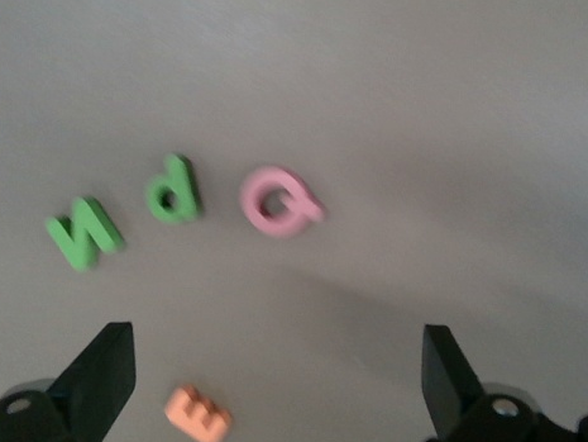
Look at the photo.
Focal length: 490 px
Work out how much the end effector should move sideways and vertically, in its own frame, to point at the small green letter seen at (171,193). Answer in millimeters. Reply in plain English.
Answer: The sideways and vertical offset from the gripper's axis to the small green letter seen at (171,193) is 62 mm left and 40 mm up.
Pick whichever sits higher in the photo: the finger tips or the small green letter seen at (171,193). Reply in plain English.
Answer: In the photo, the small green letter seen at (171,193) appears higher than the finger tips.
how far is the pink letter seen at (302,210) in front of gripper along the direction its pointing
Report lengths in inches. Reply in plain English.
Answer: Only counting the approach direction, the pink letter seen at (302,210) is forward of the fingertip plane by 3.2 in.
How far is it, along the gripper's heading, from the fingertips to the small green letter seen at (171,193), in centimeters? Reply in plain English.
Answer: The gripper's remaining advance to be level with the small green letter seen at (171,193) is 9.7 cm.
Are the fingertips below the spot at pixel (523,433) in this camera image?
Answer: No.
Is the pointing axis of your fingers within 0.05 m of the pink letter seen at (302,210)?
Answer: Yes.
